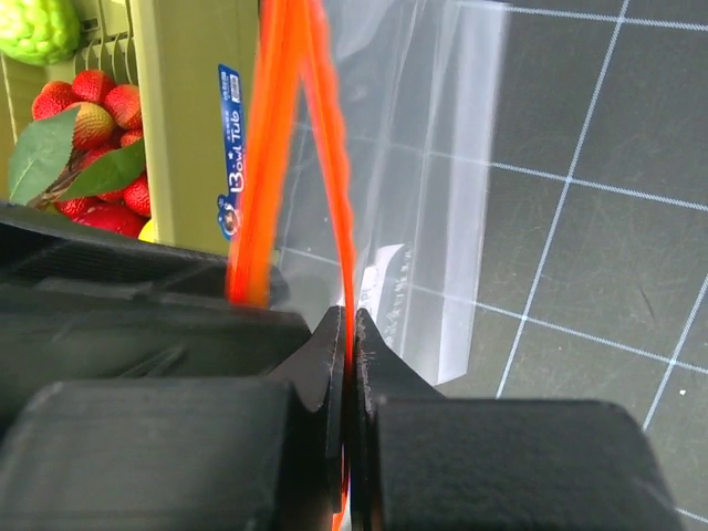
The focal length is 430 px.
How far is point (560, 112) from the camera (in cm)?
30.5
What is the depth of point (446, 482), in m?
0.030
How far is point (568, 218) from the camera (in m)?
0.314
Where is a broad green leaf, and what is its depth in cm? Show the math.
Position in the image: (42, 149)
Edge pixels: (17, 143), (65, 163)
Span in the image = √((65 - 17)² + (163 - 143)²) = 52 px
Actual span ≈ 3.8 cm
Depth = focal length · actual span / span in the image = 430 · 3.8 / 52 = 31.4 cm
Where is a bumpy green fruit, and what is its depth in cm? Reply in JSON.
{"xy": [38, 28], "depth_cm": 35.5}
